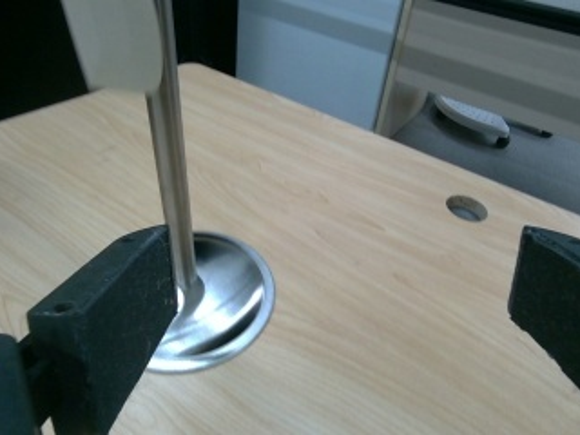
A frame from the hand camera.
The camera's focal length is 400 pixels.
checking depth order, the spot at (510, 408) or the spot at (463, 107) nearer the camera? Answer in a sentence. It looks like the spot at (510, 408) is nearer.
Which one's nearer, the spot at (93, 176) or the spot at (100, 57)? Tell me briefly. Going with the spot at (100, 57).
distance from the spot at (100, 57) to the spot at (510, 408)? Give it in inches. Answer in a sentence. My estimate is 13.8 in.
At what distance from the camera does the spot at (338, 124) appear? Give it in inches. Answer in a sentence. Its depth is about 23.6 in.
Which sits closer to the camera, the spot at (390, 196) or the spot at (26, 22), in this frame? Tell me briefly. Looks like the spot at (390, 196).
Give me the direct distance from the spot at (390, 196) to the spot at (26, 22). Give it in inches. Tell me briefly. About 57.4 in, straight-line.
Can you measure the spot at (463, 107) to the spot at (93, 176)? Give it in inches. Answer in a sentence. My estimate is 70.7 in.
